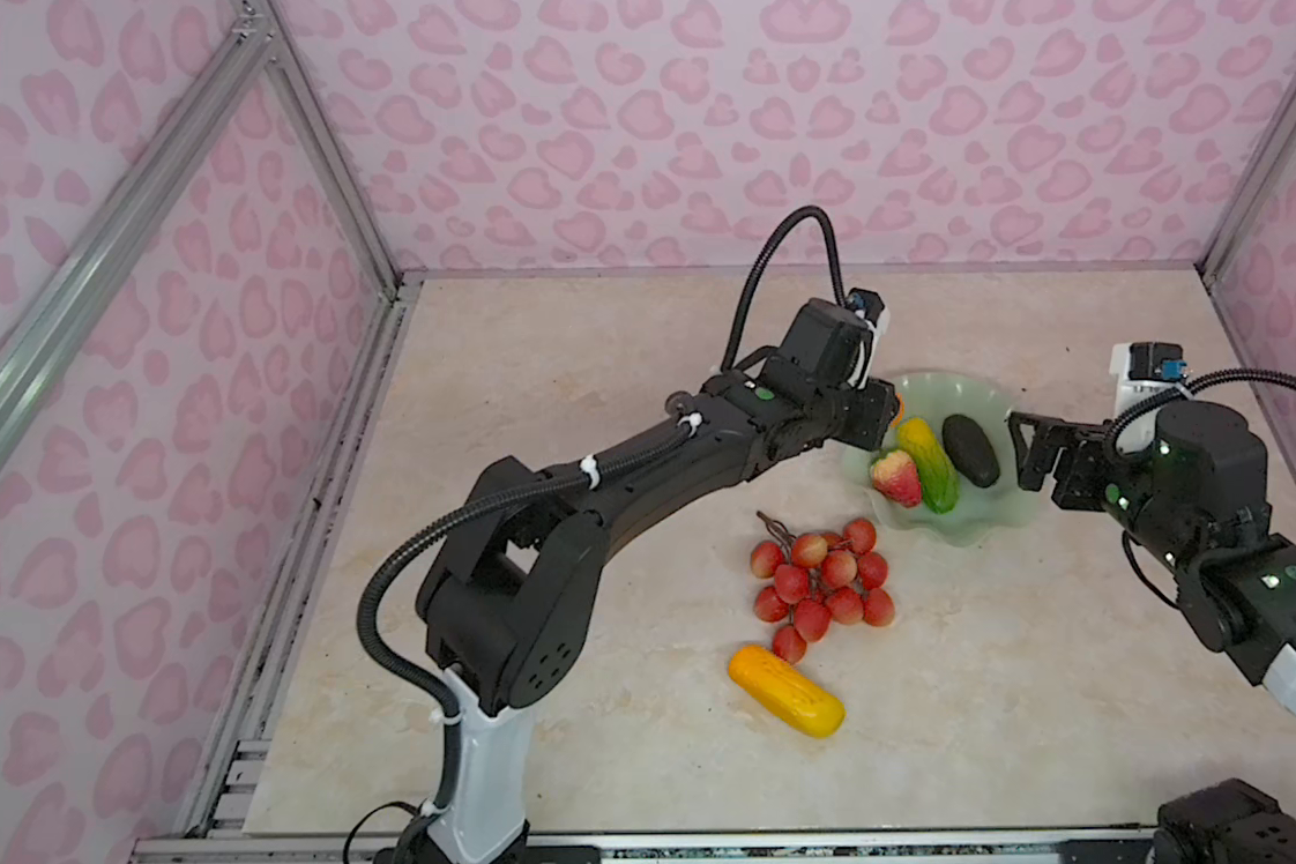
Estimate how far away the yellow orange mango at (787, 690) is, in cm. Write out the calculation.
True size ≈ 12.4 cm
Edge pixels: (733, 652), (841, 727)
Size in the image = √((841 - 733)² + (727 - 652)²) = 131 px
Focal length ≈ 860 px
Distance from the camera = focal length × true size / size in the image = 860 × 12.4 / 131 = 81.4 cm
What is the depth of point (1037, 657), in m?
0.887
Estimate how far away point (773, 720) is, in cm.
84.2
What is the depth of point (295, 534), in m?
1.030
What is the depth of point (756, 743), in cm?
83.3
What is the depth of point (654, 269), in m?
1.259
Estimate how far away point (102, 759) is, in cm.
75.1
